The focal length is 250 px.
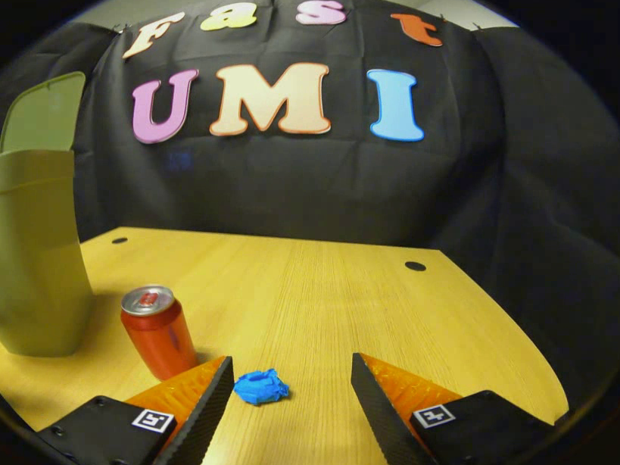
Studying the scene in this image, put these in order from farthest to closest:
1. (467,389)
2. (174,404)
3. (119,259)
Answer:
(119,259) → (467,389) → (174,404)

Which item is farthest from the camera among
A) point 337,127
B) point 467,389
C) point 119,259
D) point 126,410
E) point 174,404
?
point 337,127

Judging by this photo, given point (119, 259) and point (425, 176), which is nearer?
point (119, 259)

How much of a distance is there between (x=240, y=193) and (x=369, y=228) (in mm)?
375

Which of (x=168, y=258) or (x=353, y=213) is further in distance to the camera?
(x=353, y=213)

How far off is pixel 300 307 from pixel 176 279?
24.6cm

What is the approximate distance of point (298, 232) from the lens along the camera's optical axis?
2.299 feet

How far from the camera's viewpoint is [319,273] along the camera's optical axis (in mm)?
482

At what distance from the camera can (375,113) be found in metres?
0.60

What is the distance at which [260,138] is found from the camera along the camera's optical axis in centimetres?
63.4

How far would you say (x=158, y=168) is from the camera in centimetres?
67.4

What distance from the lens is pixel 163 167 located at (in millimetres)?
672

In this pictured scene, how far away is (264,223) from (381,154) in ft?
1.28

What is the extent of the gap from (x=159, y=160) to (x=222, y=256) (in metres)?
0.45

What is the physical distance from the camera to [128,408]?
0.05 meters

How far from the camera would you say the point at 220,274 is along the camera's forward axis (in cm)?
44.7

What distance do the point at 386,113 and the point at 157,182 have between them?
727 mm

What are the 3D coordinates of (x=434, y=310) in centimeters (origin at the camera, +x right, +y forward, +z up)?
(20.6, 35.1, -13.4)

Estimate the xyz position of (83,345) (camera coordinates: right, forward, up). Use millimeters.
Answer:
(-301, 190, -157)

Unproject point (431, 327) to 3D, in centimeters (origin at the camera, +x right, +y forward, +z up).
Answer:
(18.1, 30.6, -14.6)

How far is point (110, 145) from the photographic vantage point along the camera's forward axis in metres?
0.64

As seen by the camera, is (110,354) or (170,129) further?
(170,129)

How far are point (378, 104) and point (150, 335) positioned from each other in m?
0.74
